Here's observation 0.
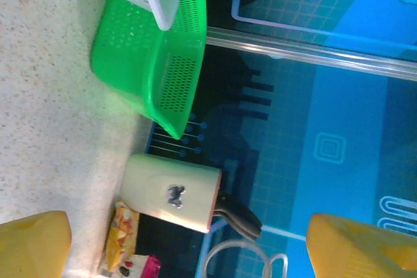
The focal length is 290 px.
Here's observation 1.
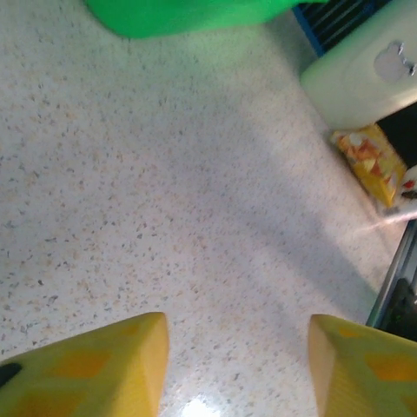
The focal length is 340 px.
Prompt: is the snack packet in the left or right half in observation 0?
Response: left

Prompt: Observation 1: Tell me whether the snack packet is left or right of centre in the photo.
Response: right

